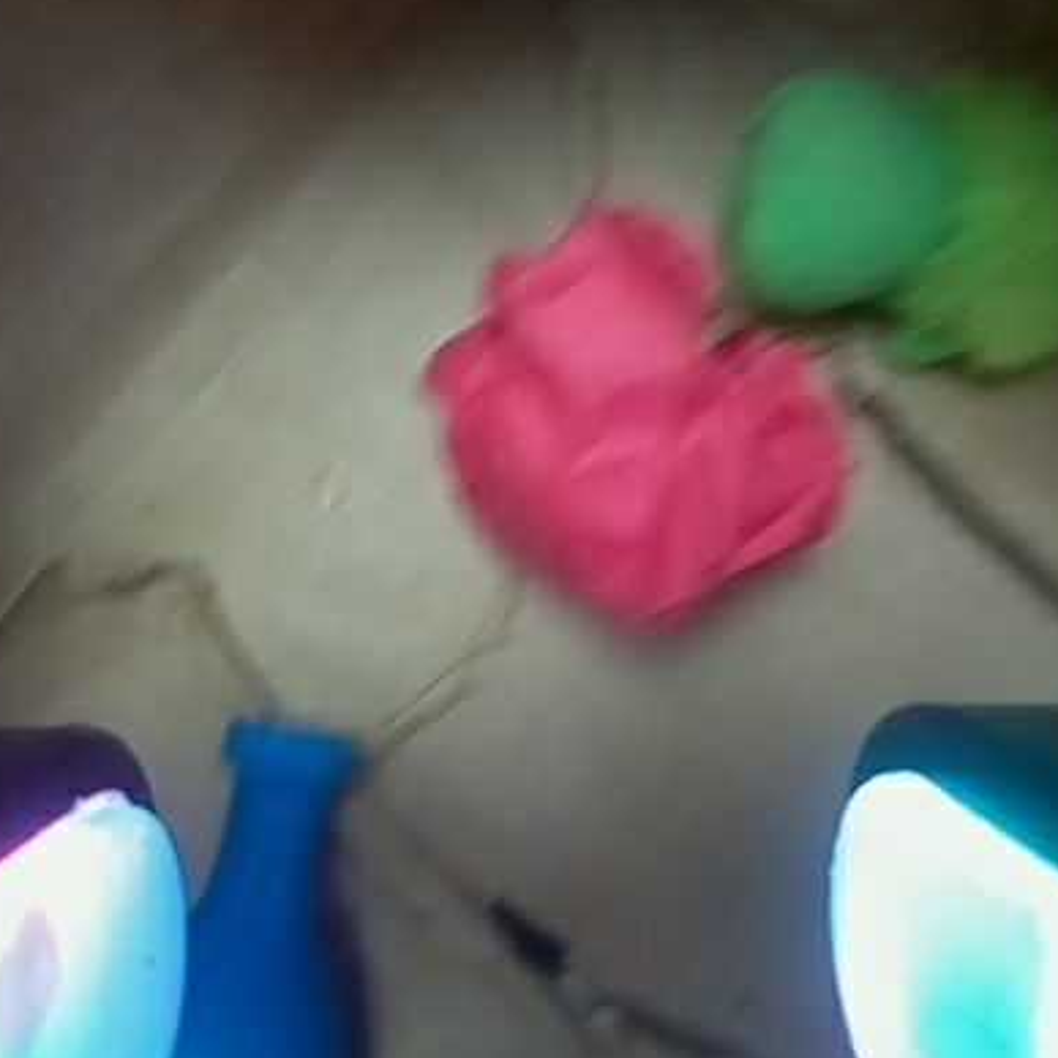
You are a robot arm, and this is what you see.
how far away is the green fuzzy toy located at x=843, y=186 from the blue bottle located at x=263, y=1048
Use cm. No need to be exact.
14 cm
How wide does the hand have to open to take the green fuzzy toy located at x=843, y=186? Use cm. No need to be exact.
3 cm
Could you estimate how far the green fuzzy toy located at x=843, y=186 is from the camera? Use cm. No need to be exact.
13 cm
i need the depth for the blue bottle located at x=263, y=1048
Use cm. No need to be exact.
11 cm
